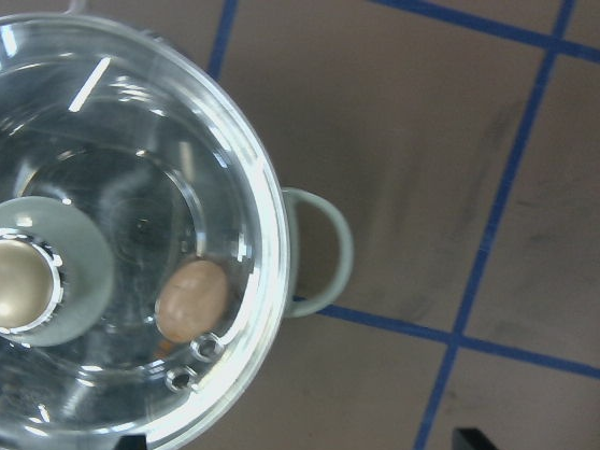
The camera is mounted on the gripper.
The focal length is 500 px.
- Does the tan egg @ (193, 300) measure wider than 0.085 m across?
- no
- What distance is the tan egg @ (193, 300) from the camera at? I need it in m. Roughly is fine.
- Looks like 0.30 m.
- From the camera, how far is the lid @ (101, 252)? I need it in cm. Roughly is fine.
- I'd estimate 23 cm.
